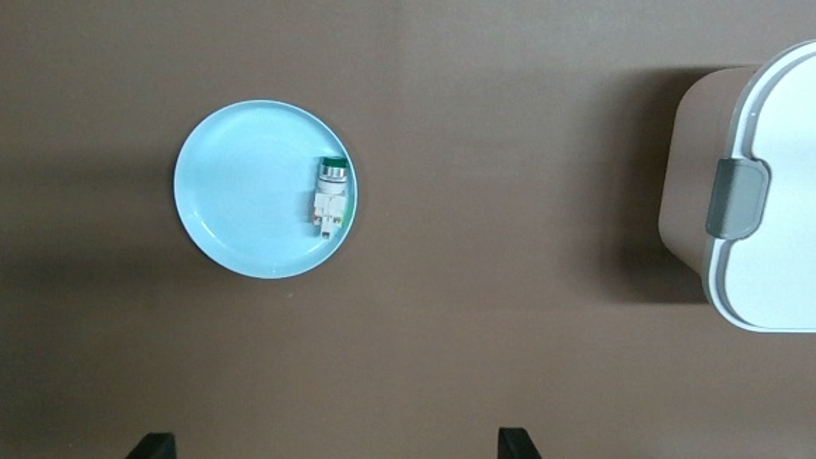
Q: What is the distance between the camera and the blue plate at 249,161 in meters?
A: 0.557 m.
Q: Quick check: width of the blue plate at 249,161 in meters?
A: 0.185 m.
